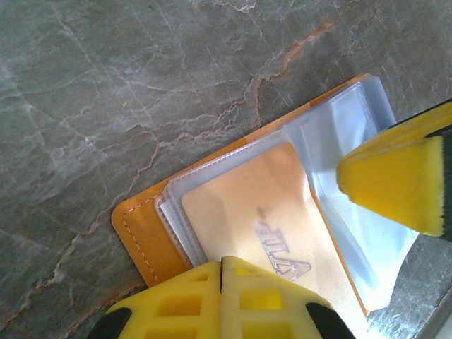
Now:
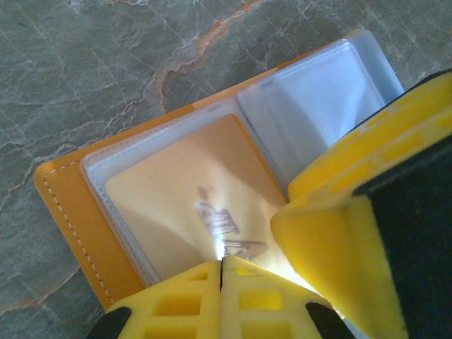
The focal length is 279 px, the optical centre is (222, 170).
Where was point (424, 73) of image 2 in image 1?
[415, 113]
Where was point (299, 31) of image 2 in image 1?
[347, 63]
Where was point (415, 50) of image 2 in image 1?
[412, 94]
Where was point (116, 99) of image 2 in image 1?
[224, 97]
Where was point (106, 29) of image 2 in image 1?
[218, 29]
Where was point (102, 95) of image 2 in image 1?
[213, 91]
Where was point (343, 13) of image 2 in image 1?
[374, 54]
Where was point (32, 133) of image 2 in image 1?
[158, 117]
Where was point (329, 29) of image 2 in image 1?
[365, 65]
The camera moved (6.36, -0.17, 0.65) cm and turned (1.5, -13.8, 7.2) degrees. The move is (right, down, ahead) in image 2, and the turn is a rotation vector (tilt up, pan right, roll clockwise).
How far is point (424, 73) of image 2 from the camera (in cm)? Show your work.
Same point in image 1: (415, 113)
Lens distortion: small
Corrected for the turn = (415, 113) rotated by (-1.5, 13.8, -7.2) degrees = (523, 74)
Disparity in x = 523 − 424 = 99 px
Pixels from centre = 523 − 222 = 301 px
Depth = (focal length × move right − pixels from centre × move ahead) / disparity = (279 × 6.36 − 301 × 0.65) / 99 = (1774.44 − 195.65) / 99 = 1578.79 / 99 = 15.9 cm
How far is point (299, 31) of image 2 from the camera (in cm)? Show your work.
Same point in image 1: (347, 63)
Lens distortion: small
Corrected for the turn = (347, 63) rotated by (-1.5, 13.8, -7.2) degrees = (420, 35)
Disparity in x = 420 − 299 = 121 px
Pixels from centre = 420 − 222 = 198 px
Depth = (focal length × move right − pixels from centre × move ahead) / disparity = (279 × 6.36 − 198 × 0.65) / 121 = (1774.44 − 128.7) / 121 = 1645.74 / 121 = 13.6 cm
